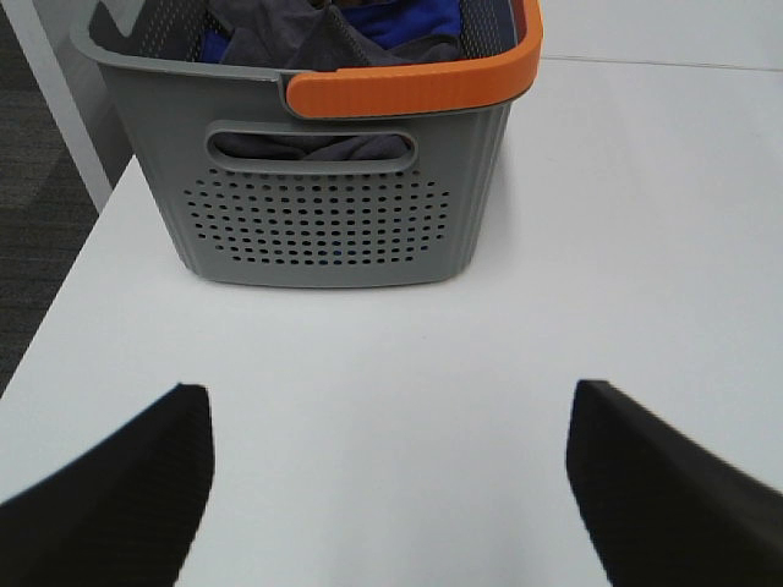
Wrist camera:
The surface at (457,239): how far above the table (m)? 0.053 meters
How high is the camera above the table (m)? 0.359 meters
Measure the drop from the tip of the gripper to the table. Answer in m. 0.248 meters
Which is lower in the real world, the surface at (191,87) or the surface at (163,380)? the surface at (163,380)
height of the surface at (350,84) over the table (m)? 0.191 meters
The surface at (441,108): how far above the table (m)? 0.175 meters
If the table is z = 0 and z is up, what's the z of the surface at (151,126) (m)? 0.151 meters
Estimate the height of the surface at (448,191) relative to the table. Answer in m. 0.104 meters
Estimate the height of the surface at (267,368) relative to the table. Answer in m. 0.000 meters
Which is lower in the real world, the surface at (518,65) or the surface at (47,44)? the surface at (47,44)
